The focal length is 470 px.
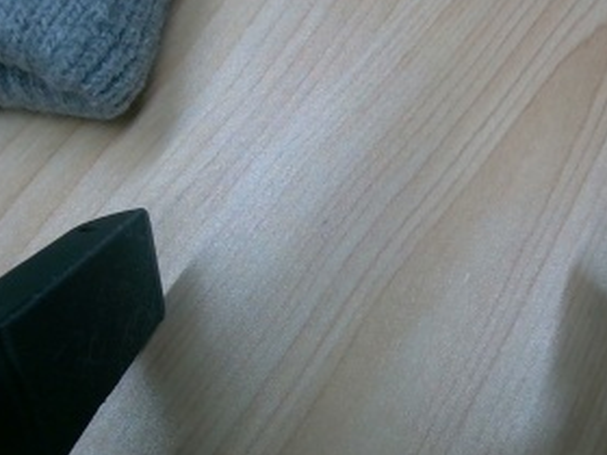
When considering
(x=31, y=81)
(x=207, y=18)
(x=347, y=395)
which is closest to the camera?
(x=347, y=395)

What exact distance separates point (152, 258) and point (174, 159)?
3.5cm

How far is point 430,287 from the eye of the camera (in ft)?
0.31

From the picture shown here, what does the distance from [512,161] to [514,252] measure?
23mm

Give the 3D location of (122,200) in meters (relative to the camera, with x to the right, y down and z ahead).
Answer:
(-0.040, -0.006, 0.110)

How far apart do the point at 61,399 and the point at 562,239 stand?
9.4cm

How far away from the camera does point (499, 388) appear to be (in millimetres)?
85

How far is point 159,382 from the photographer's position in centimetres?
9.3

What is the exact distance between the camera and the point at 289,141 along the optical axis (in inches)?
4.40

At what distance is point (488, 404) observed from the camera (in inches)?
3.33

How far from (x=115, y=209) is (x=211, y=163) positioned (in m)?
0.02

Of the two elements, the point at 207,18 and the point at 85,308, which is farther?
the point at 207,18

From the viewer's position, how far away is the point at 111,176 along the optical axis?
113 mm

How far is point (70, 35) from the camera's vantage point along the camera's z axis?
0.322 feet

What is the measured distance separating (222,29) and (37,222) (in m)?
0.07

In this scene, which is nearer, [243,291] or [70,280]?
[70,280]

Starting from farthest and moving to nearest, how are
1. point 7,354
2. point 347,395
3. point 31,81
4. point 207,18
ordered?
point 207,18 → point 31,81 → point 347,395 → point 7,354

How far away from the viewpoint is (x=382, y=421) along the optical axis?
0.09 m

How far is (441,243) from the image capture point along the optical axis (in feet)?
0.32

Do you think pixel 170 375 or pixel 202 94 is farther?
pixel 202 94

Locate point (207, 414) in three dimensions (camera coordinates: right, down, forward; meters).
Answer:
(-0.018, 0.035, 0.090)

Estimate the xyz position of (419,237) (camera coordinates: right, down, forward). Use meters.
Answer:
(0.025, 0.002, 0.099)

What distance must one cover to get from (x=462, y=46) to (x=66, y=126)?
0.10 metres
